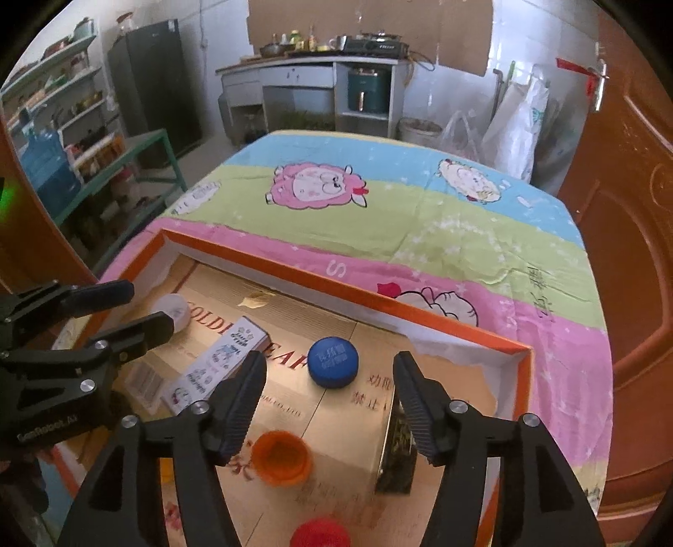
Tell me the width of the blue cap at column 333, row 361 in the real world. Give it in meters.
0.029 meters
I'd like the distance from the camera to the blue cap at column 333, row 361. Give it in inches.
5.4 inches
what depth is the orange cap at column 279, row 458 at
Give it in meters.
0.110 meters
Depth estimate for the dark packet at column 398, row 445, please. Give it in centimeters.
10.2 centimeters
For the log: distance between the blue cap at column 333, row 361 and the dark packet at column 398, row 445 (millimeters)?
58 millimeters
